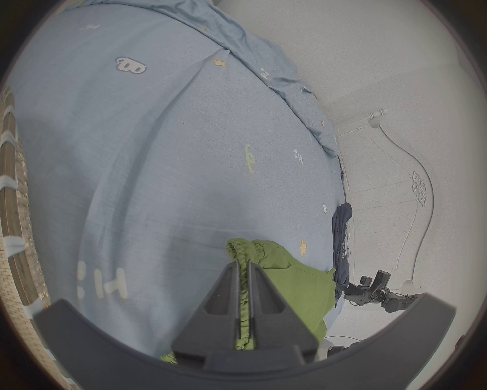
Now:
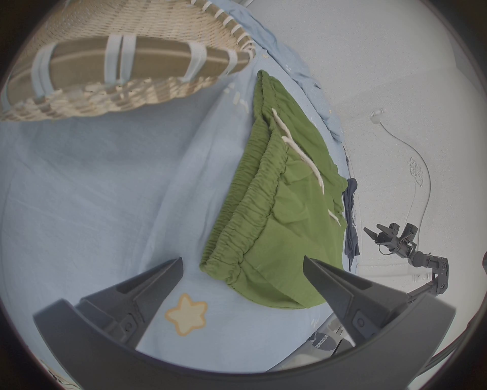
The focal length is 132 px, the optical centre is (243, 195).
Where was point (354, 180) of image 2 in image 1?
[348, 206]
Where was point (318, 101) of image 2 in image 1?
[308, 113]
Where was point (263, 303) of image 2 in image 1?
out of view
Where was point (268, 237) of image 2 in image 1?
out of view
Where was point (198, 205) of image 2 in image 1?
out of view
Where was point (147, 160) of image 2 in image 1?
out of view
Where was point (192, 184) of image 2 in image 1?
out of view
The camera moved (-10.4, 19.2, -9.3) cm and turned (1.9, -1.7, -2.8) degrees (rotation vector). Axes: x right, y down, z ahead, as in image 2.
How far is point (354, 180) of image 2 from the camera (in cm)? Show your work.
Match in image 1: (348, 206)
Lens distortion: too large to triangulate
Depth by eye ≈ 61.7 cm
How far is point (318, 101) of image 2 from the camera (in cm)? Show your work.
Match in image 1: (308, 113)
Lens distortion: too large to triangulate
Depth by eye ≈ 54.9 cm
